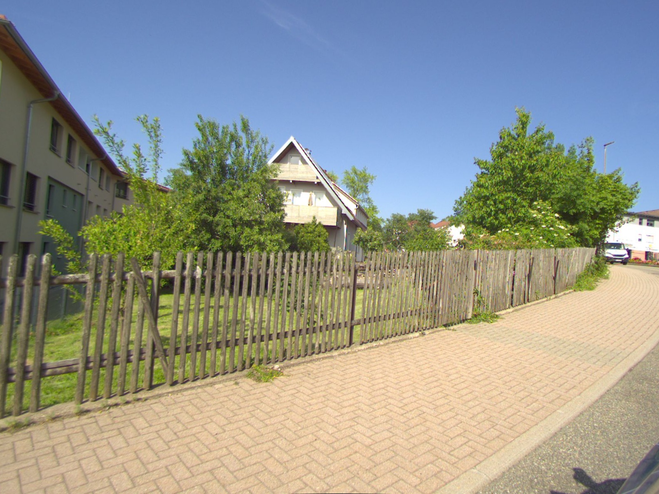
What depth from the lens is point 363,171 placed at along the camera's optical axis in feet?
232

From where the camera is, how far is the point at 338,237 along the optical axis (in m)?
34.4

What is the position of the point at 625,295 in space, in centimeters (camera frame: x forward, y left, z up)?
(1109, -818, -129)

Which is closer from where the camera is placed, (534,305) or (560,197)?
(534,305)

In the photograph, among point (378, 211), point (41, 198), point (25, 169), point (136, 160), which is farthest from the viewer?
point (378, 211)

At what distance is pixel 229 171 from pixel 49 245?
454 inches

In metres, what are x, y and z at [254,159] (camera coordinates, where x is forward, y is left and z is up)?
(19.21, 3.48, 3.97)

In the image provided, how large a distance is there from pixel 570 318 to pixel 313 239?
16860 millimetres

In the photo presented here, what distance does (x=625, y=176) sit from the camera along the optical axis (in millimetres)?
15757

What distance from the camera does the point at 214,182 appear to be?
18.8 m

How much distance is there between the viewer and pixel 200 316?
33.5 feet

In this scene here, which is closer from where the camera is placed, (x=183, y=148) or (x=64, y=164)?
(x=183, y=148)

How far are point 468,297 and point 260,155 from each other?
44.9 feet

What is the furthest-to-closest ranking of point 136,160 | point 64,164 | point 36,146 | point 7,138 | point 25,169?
point 64,164 → point 36,146 → point 25,169 → point 7,138 → point 136,160

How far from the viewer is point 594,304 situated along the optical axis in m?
9.36

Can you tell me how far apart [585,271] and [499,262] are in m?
7.66

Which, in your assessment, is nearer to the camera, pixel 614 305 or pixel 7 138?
pixel 614 305

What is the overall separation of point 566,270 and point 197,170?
13828mm

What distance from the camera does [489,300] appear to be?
25.3 feet

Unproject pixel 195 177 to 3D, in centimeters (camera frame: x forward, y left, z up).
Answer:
(1713, 558, 279)

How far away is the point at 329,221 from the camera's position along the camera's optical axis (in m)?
31.8

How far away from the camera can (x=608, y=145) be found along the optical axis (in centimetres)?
2531

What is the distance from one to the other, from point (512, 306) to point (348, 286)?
4.93m
